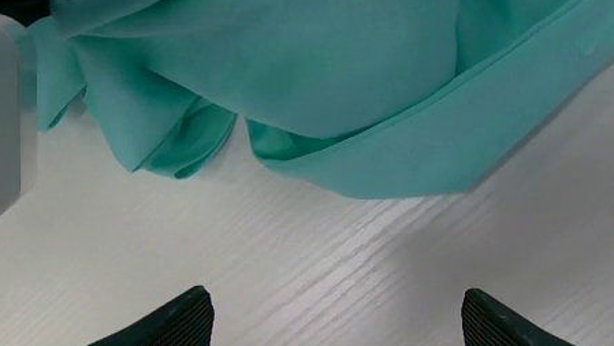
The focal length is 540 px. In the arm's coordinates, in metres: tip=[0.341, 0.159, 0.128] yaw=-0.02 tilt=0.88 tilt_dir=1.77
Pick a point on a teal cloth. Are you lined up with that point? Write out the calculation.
Teal cloth: at (170, 22)
Spot straight below the gripper: (398, 266)
Error right in the picture ≈ -0.081 m
Error up in the picture ≈ 0.100 m
Picture right, in the arm's axes = (cos(yaw), sin(yaw)) = (cos(-0.02), sin(-0.02)) = (1.000, -0.020)
Picture up, in the arm's axes = (-sin(yaw), cos(yaw)) = (0.020, 1.000)
Move = error right * picture right + error up * picture up = -0.081 * (1.000, -0.020) + 0.100 * (0.020, 1.000) = (-0.079, 0.102) m
New position = tip + move = (0.341, 0.159) + (-0.079, 0.102) = (0.262, 0.261) m
Distance to move = sqrt((-0.079)^2 + 0.102^2) = 0.129 m
Lined up (within 0.02 m)? 0.129 >= 0.02, so no
